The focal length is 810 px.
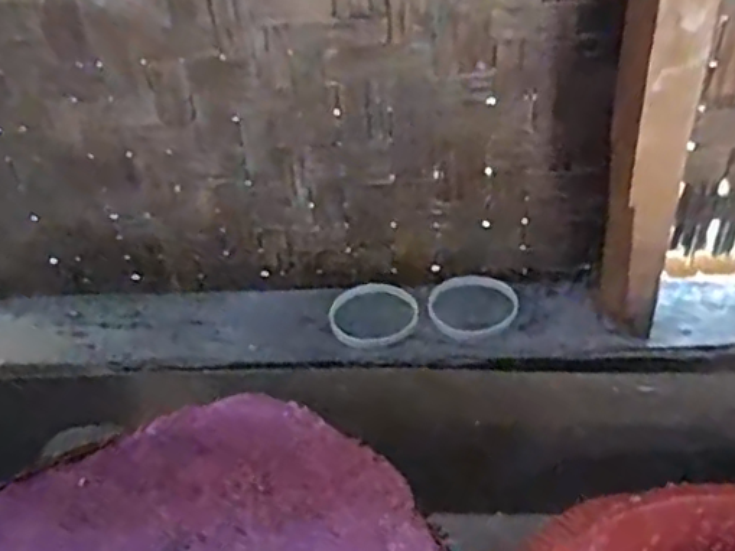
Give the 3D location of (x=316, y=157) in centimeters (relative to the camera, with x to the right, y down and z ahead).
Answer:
(-4.8, -11.3, 77.4)

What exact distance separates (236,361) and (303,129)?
0.792 ft

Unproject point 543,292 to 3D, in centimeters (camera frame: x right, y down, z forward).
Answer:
(18.2, 1.7, 83.4)

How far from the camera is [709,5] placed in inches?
21.67

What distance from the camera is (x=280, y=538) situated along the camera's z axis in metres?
0.526

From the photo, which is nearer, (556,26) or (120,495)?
(120,495)

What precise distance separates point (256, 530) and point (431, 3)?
42.4cm

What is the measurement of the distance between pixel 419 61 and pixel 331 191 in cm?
17.1

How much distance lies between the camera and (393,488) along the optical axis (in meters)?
0.541

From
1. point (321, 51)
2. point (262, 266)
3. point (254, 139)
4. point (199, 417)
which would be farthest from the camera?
point (262, 266)

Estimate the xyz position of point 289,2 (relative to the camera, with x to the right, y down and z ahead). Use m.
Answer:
(-0.063, -0.220, 0.650)

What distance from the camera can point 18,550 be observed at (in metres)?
0.532

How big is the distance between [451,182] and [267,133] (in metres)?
0.181

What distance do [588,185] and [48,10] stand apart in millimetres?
506

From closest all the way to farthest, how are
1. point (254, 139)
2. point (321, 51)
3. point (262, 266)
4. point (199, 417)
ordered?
point (199, 417)
point (321, 51)
point (254, 139)
point (262, 266)

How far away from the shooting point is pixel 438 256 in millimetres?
849

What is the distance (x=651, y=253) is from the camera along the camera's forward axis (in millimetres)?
717

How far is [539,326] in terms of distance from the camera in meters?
0.805

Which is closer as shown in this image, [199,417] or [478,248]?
[199,417]

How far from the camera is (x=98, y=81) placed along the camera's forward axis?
0.723 m

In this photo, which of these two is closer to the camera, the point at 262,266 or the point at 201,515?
the point at 201,515

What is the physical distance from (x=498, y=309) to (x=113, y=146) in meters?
0.413

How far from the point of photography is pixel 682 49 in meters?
0.576
